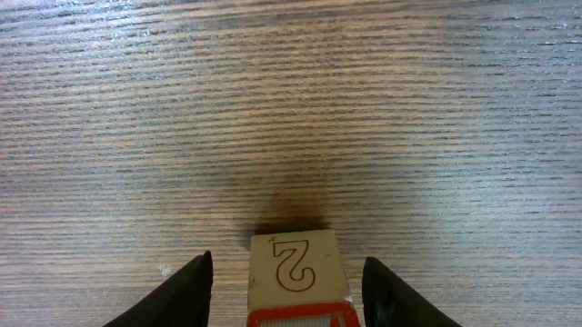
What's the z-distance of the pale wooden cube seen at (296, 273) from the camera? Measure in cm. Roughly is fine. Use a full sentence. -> Relative to the camera, the pale wooden cube seen at (296, 273) sits at a depth of 9 centimeters.
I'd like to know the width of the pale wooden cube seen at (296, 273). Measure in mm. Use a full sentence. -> A grasp on the pale wooden cube seen at (296, 273) requires a jaw opening of about 29 millimeters.
